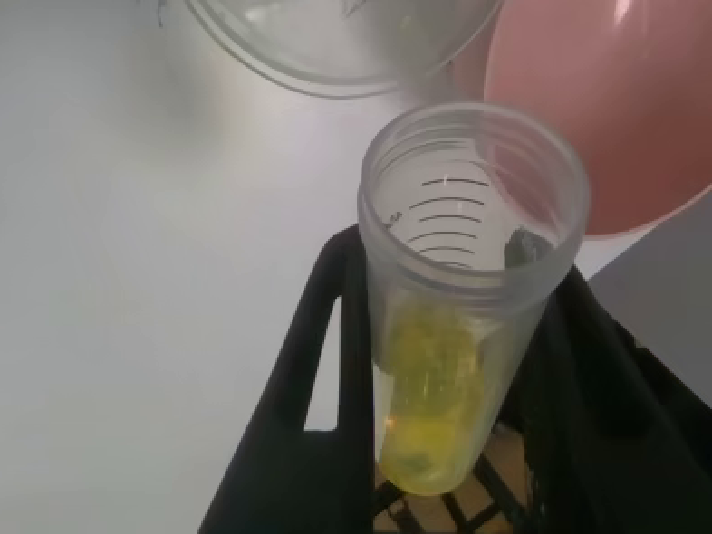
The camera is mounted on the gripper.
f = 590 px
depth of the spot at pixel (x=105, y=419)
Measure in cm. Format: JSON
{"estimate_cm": 30.6}

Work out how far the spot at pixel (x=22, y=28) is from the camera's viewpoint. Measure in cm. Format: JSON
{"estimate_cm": 20.1}

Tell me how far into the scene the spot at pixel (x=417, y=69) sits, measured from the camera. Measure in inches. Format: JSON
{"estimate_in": 10.0}

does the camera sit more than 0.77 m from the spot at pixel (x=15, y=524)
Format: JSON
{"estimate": false}

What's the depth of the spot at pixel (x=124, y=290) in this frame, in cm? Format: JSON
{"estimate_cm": 26.7}

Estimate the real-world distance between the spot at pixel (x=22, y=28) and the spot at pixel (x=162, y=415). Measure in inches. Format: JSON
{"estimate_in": 7.7}

